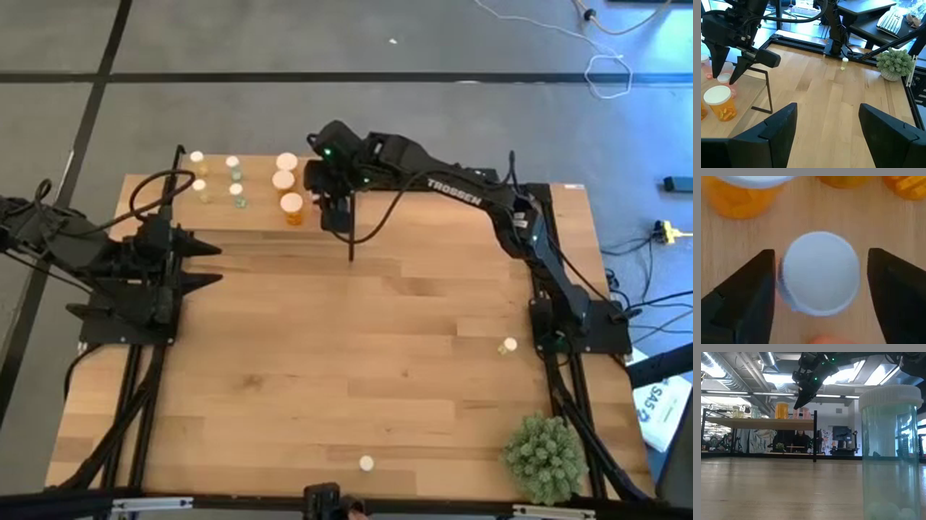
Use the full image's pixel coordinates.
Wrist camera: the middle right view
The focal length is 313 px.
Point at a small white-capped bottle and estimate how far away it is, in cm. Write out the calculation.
Pixel: (818, 271)
Opposite edges: (819, 231), (819, 316)
Span in the image = 316 - 231 = 85 px
Real span ≈ 2.6 cm
Depth = focal length * real span / span in the image = 313 * 2.6 / 85 = 9.6 cm
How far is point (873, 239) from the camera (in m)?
0.175
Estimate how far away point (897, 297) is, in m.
0.083
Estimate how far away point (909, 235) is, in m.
0.182
